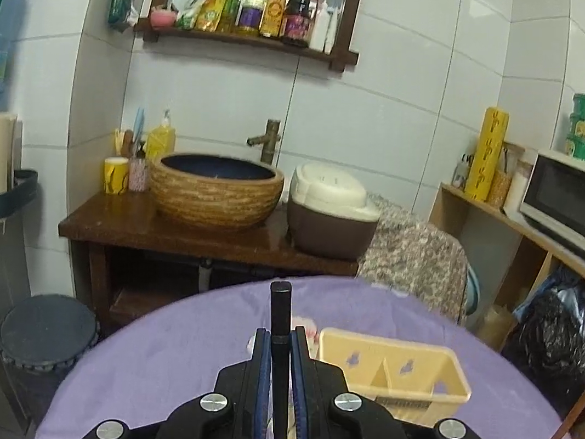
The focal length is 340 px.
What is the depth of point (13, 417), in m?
0.691
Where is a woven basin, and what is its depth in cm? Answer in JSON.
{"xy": [216, 191], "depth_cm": 77.2}
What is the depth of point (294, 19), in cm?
87.1
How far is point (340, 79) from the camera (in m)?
1.080
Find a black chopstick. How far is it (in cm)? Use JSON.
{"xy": [280, 323], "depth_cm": 11.1}
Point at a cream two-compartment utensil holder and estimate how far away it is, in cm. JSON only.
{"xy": [394, 370], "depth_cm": 31.3}
